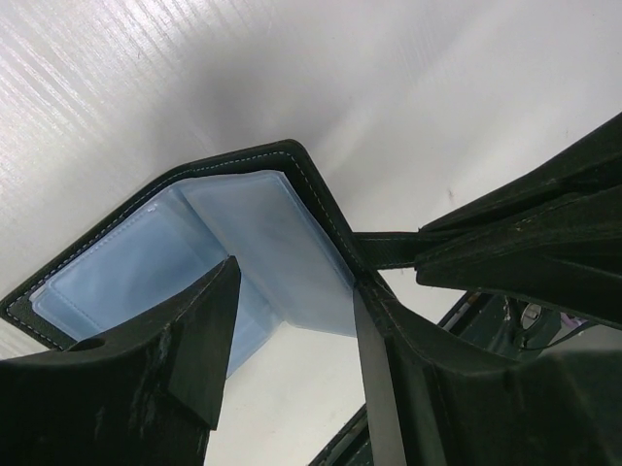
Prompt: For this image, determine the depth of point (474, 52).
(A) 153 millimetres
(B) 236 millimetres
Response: B

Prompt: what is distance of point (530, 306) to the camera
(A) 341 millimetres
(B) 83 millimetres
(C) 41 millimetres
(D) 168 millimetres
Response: A

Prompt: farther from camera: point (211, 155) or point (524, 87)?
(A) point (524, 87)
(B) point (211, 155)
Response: A

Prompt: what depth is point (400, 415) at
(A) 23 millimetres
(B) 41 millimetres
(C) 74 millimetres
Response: C

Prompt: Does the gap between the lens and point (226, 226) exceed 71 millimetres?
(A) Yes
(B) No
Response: A

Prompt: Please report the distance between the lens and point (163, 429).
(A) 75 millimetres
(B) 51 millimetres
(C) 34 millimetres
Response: A

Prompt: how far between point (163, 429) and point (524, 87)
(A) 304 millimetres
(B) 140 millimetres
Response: A

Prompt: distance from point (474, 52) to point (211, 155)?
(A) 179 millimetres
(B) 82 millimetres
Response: A

